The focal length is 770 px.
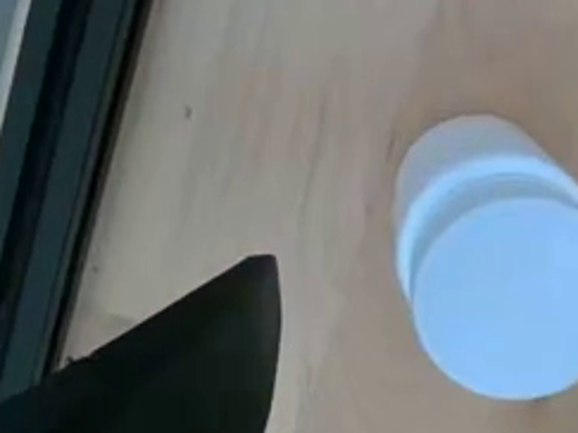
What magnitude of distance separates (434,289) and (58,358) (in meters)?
0.122

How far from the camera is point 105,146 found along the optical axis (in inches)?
7.54

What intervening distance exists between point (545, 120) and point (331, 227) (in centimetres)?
5.9

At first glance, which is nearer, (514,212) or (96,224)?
(514,212)

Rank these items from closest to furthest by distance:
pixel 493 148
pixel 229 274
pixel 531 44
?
pixel 229 274 → pixel 493 148 → pixel 531 44

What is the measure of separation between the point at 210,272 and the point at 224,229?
0.012 meters

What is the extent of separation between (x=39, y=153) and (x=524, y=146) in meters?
0.108

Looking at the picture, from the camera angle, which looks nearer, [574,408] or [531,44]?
[531,44]

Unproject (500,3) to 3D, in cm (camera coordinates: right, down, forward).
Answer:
(5.0, -5.0, 17.4)

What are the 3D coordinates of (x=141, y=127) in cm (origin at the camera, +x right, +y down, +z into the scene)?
(-3.5, -2.2, 19.4)

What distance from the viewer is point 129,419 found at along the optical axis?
0.067 m

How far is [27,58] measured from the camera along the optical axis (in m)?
0.175

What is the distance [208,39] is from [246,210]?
0.141 feet

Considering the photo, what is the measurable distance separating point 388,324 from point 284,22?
0.081m

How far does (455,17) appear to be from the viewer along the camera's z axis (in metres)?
0.176

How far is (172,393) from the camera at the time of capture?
7.4 centimetres

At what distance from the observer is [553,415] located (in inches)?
7.92

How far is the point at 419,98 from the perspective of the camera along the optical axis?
18.3 cm

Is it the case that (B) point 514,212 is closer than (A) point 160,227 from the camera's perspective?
Yes

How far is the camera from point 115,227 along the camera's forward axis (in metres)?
0.202

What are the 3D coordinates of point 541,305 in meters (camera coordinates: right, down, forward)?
(0.040, 0.014, 0.120)

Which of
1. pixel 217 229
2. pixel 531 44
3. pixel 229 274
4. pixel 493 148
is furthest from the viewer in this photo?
pixel 217 229

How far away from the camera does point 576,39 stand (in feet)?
0.570
